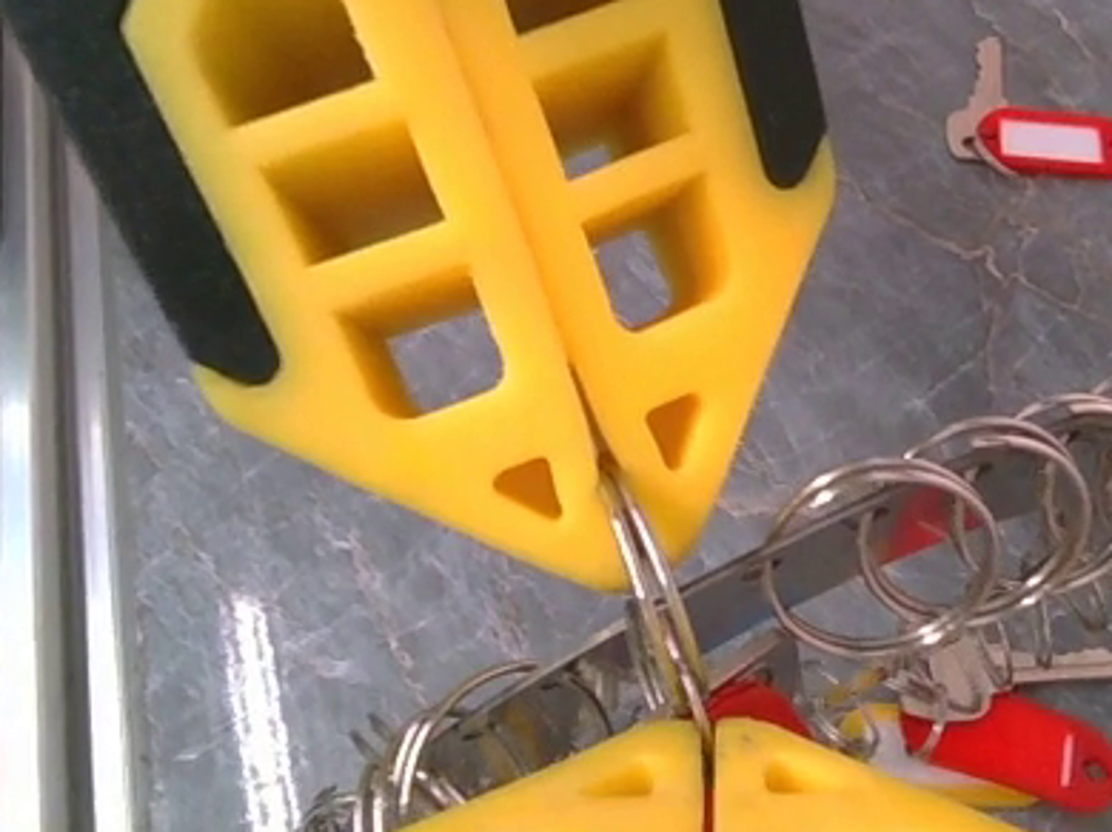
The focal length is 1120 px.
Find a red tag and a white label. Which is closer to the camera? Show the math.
Red tag: pixel (1033, 750), depth ≈ 23.5 cm
White label: pixel (1022, 138), depth ≈ 33.2 cm
Depths: 23.5 < 33.2
Closer: red tag
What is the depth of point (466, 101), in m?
0.08
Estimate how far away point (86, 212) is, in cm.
34.1
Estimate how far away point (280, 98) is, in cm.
8.6
